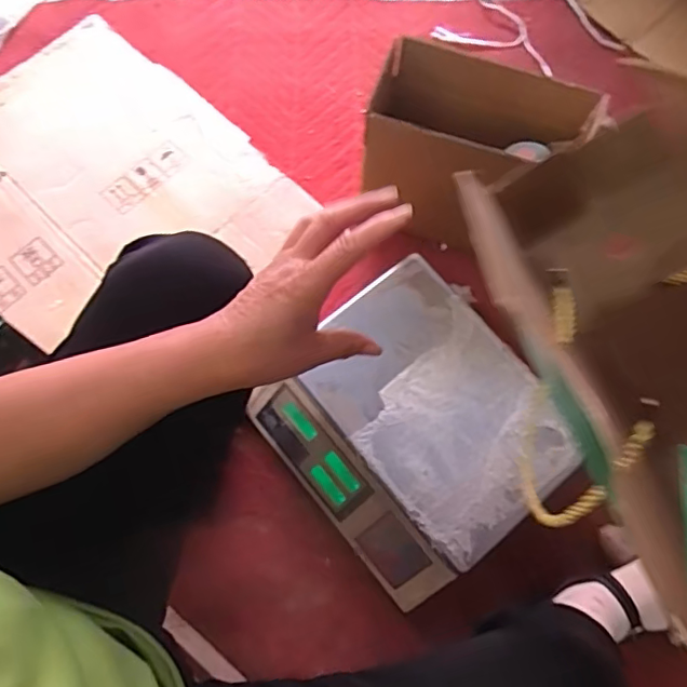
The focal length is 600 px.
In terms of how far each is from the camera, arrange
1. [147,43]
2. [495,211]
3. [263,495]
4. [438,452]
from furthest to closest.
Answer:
1. [147,43]
2. [263,495]
3. [438,452]
4. [495,211]

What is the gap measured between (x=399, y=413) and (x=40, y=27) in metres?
0.95

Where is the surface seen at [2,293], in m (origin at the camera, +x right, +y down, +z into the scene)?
(-0.504, -0.074, 0.887)

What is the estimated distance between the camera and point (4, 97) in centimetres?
99.5

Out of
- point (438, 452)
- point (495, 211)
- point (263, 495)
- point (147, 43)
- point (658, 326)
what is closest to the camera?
point (495, 211)

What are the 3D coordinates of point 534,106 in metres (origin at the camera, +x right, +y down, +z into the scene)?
(0.253, -0.314, 0.795)

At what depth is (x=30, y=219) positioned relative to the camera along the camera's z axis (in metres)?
0.93

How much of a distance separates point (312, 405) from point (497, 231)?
0.35m

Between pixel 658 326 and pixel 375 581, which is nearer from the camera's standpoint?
pixel 658 326

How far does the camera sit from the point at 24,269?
0.90 metres

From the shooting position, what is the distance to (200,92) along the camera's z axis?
1.01 m

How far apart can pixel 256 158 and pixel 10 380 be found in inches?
26.26

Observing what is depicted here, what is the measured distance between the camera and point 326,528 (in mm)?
777

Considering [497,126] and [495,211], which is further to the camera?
[497,126]

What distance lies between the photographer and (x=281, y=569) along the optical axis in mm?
758

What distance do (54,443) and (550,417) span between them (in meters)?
0.56

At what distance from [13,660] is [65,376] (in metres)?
0.16

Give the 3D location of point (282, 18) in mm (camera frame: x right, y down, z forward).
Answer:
(-108, -576, 1064)

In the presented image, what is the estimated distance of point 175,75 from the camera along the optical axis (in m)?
1.02

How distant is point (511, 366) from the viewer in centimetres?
74.7

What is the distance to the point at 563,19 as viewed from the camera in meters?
1.07

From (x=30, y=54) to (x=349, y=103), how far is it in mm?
582
